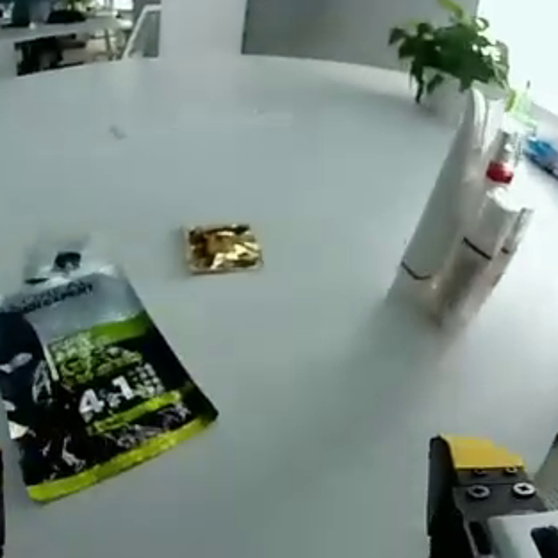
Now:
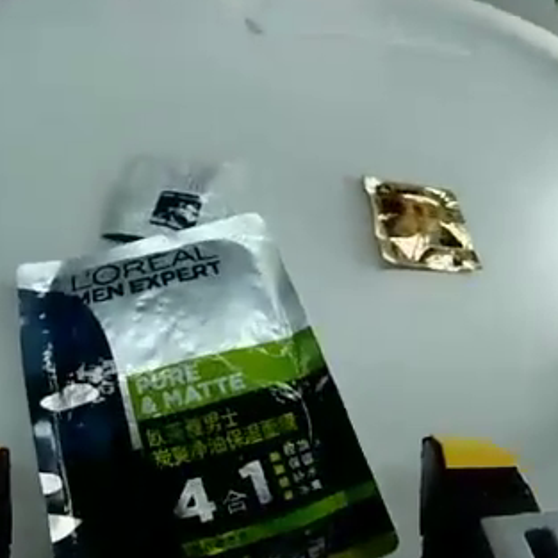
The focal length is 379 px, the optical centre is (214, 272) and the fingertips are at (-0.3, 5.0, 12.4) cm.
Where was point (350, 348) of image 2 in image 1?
[170, 319]
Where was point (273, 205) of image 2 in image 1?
[123, 253]
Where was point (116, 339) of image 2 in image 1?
[39, 328]
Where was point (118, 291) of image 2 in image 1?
[38, 306]
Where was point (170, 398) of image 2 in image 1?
[70, 351]
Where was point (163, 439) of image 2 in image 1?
[69, 372]
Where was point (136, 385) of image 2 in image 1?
[52, 348]
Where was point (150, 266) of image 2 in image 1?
[54, 292]
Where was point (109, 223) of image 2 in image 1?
[28, 273]
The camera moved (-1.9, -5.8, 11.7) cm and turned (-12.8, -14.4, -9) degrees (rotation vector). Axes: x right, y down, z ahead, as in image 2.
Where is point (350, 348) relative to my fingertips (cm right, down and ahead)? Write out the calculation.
Match in image 1: (170, 319)
Lens distortion: small
Without the rotation = (170, 319) rotated by (12.8, 14.4, 9) degrees = (266, 234)
Disparity in y = 234 − 348 = -114 px
Pixels from centre = 234 − 272 = -38 px
Depth = (focal length × move down − pixels from centre × move ahead) / disparity = (379 × (-5.8) − (-38) × 11.7) / (-114) = (-2198.2 − (-444.6)) / (-114) = -1753.6 / (-114) = 15.4 cm
Right of the camera ≈ 5.9 cm
Down from the camera ≈ 3.3 cm
Offset = (right, down, depth) − fingertips = (5.9, 3.3, 15.4) − (-0.3, 5.0, 12.4) = (6.2, -1.7, 3.0) cm
Between the fingers? no
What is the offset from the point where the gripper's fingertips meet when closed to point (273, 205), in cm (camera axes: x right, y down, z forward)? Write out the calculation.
Match in image 1: (123, 253)
Lens distortion: small
Without the rotation = (123, 253) rotated by (12.8, 14.4, 9) degrees = (229, 160)
Disparity in y = 160 − 205 = -45 px
Pixels from centre = 160 − 272 = -112 px
Depth = (focal length × move down − pixels from centre × move ahead) / disparity = (379 × (-5.8) − (-112) × 11.7) / (-45) = (-2198.2 − (-1310.4)) / (-45) = -887.8 / (-45) = 19.7 cm
Right of the camera = (x − centre x) × depth / focal length = (273 − 214) × 19.7 / 379 = 3.1 cm
Down from the camera = (y − centre y) × depth / focal length = (205 − 272) × 19.7 / 379 = -3.5 cm
Offset = (right, down, depth) − fingertips = (3.1, -3.5, 19.7) − (-0.3, 5.0, 12.4) = (3.4, -8.5, 7.3) cm
Between the fingers? no
